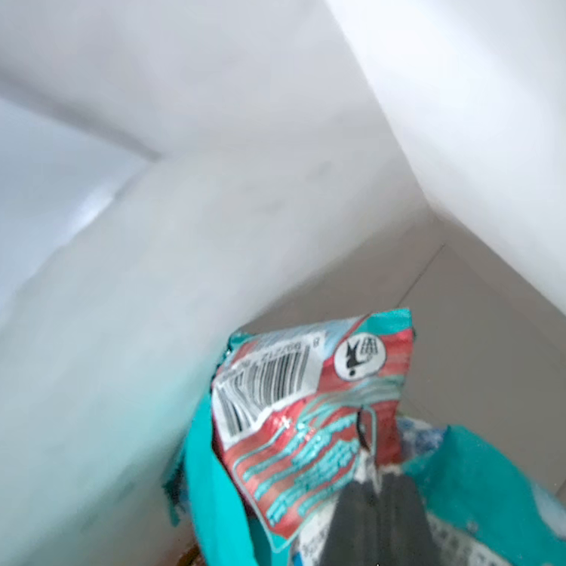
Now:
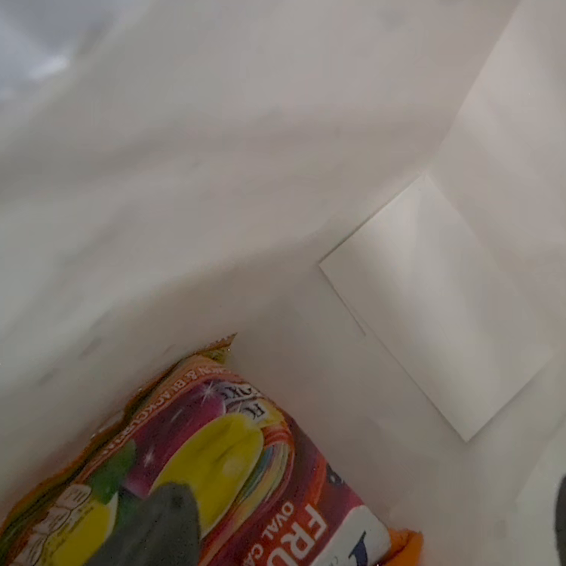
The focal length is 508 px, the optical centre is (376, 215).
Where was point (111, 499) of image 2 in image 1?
out of view
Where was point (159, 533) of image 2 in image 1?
on the gripper
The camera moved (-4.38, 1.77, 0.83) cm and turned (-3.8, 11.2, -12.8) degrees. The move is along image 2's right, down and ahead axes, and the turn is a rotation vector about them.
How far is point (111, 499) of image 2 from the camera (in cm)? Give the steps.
In image 1: out of view, so can't triangulate
Depth ≈ 17.3 cm
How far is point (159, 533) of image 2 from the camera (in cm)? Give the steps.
In image 1: it moves with the camera, so can't triangulate
Depth ≈ 7.9 cm
